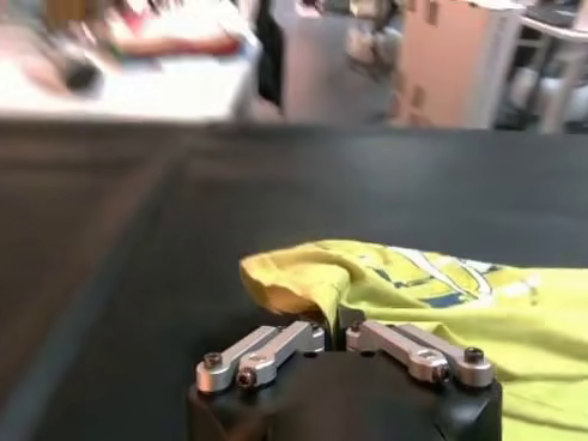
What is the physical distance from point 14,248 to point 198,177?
7.70 inches

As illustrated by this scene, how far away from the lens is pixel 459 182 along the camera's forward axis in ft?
1.592

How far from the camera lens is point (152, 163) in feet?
1.683

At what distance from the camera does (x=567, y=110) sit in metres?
1.467

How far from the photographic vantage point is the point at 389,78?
11.138 feet

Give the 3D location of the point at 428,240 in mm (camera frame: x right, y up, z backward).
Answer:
(138, -20, -396)

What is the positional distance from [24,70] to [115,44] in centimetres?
17.5

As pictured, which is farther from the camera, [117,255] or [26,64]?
[26,64]

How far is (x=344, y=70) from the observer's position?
355.8 centimetres

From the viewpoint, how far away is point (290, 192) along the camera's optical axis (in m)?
0.463

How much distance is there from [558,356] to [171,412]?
25.6cm

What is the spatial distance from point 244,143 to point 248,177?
0.303 ft

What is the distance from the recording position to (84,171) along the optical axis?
19.53 inches

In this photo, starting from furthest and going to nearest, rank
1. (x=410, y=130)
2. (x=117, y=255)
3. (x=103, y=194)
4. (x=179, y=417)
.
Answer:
(x=410, y=130)
(x=103, y=194)
(x=117, y=255)
(x=179, y=417)

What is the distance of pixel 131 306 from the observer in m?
0.326

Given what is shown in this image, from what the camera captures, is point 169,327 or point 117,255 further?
point 117,255

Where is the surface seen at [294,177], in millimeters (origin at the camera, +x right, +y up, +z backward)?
(1, 52, -488)

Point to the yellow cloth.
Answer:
(435, 306)
